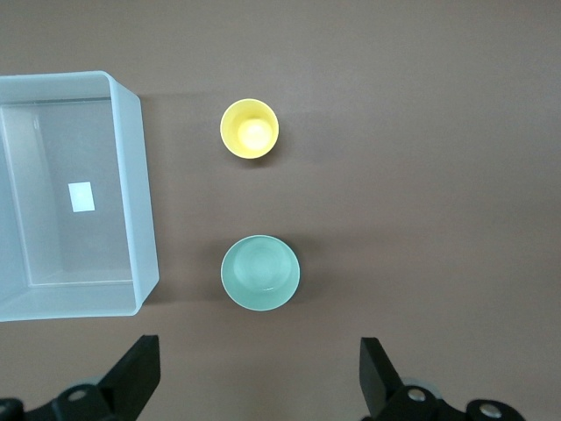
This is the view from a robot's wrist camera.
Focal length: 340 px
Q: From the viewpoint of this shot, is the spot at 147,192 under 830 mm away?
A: yes
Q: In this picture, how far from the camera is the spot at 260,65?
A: 513 mm
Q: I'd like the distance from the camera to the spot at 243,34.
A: 506 mm
